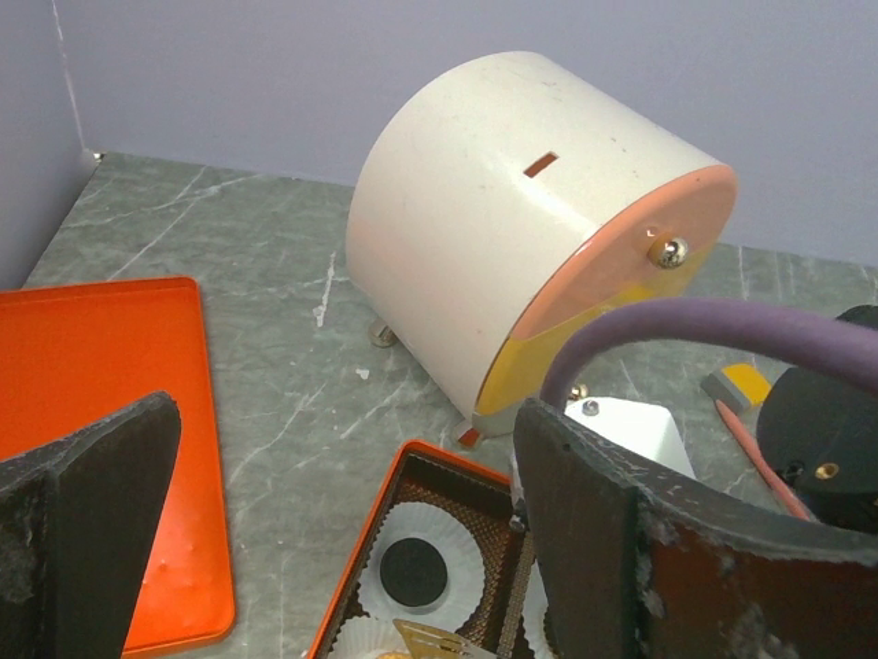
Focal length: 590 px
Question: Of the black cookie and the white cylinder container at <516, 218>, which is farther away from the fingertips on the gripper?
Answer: The black cookie.

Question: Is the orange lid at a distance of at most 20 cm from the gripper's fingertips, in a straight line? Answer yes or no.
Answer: No.

